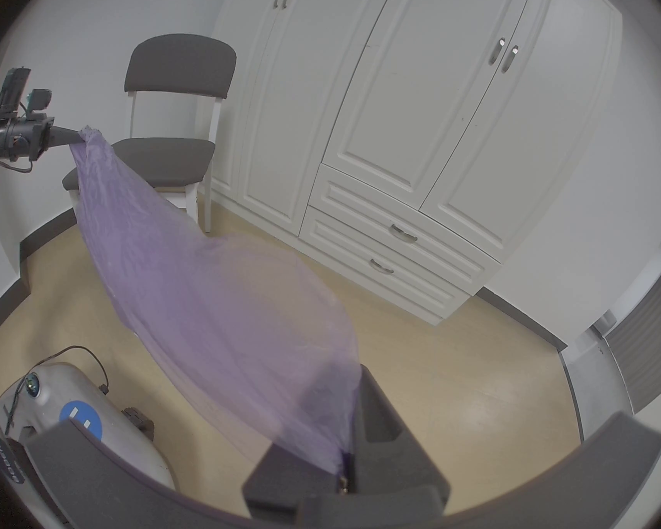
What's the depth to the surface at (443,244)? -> That's 67.1 centimetres.
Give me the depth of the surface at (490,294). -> It's roughly 124.4 centimetres from the lens.
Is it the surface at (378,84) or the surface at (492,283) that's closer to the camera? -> The surface at (378,84) is the nearer one.
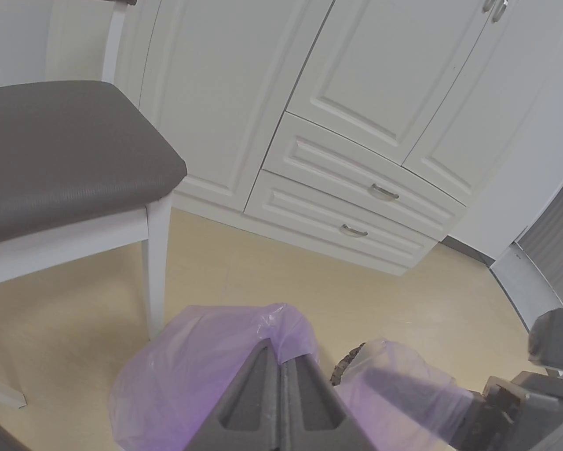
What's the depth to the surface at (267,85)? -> That's 52.7 centimetres.
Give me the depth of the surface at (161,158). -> It's roughly 19.6 centimetres from the lens.
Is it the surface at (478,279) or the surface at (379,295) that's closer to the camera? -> The surface at (379,295) is the nearer one.
